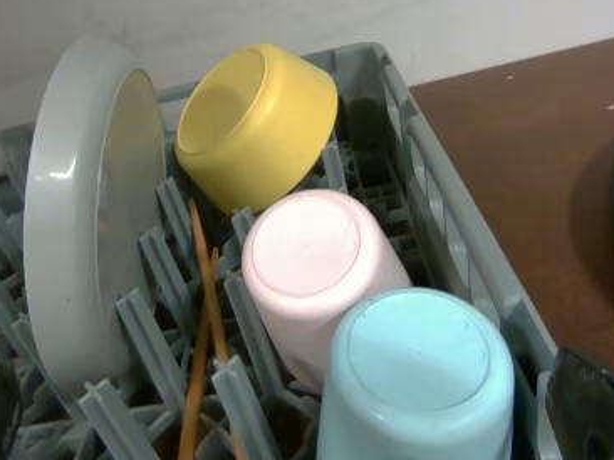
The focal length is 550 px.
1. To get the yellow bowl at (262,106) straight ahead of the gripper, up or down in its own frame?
Down.
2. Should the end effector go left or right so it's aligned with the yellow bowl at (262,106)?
Left.
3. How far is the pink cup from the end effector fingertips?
0.111 m.
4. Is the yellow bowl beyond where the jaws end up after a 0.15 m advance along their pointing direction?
Yep.
